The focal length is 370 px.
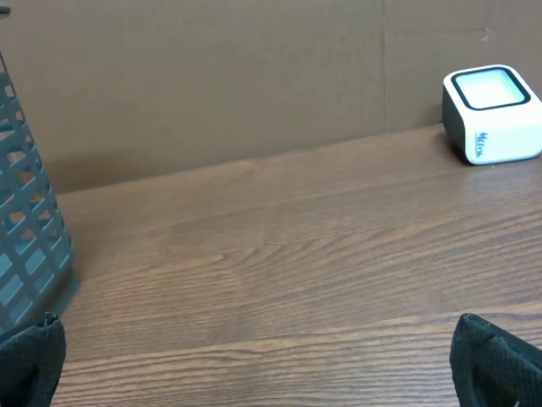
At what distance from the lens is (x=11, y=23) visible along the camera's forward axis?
0.538 metres

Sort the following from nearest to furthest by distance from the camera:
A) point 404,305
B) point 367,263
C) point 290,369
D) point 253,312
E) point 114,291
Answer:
point 290,369 → point 404,305 → point 253,312 → point 367,263 → point 114,291

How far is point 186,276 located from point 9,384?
32.2cm

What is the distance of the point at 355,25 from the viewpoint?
0.538 m

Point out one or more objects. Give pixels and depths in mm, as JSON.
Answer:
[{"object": "brown cardboard wall", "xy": [172, 78], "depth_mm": 576}, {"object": "scanner", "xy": [495, 113], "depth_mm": 450}]

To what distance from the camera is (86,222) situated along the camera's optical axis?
538 mm

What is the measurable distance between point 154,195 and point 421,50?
0.463 metres

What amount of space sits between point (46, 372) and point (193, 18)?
0.551 m

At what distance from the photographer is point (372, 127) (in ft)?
2.001

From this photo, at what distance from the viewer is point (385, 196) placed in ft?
1.485

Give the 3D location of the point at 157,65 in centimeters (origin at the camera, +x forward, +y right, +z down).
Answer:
(56.6, -17.9, -21.7)

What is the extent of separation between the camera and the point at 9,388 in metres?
0.072

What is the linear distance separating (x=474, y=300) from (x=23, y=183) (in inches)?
16.03

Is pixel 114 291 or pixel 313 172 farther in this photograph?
pixel 313 172

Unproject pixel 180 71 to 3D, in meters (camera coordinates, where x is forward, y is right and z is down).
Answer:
(0.571, -0.144, -0.207)

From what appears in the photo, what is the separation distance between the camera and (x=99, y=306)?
37.0 centimetres

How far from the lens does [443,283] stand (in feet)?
1.054

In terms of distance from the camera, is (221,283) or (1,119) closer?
(1,119)
